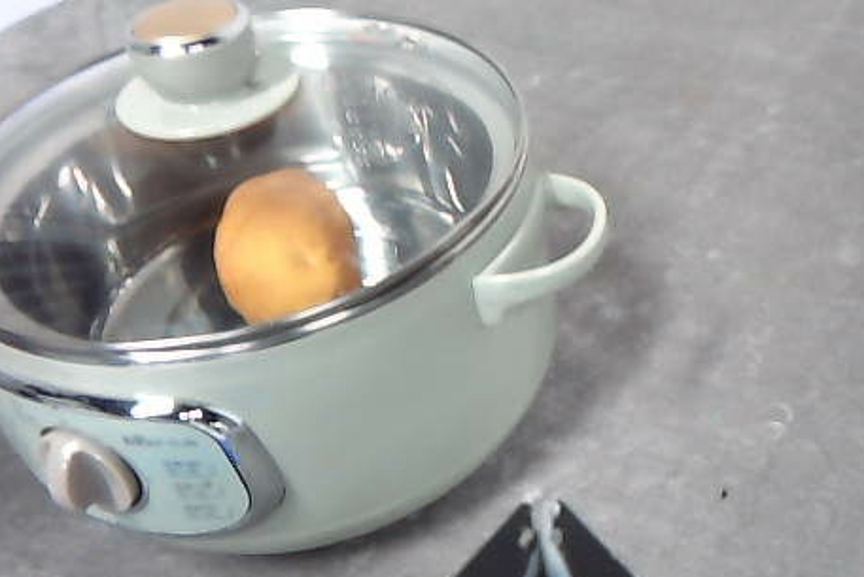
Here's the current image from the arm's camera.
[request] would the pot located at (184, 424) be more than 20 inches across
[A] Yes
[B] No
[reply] [B] No
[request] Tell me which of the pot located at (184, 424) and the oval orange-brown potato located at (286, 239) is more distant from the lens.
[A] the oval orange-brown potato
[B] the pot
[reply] [A] the oval orange-brown potato
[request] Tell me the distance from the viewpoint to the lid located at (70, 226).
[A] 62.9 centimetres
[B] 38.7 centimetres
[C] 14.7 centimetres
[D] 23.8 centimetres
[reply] [B] 38.7 centimetres
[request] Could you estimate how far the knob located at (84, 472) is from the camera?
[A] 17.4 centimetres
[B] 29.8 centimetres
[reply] [B] 29.8 centimetres
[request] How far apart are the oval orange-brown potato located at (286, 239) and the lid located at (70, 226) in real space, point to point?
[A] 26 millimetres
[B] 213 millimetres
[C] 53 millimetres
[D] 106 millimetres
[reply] [D] 106 millimetres
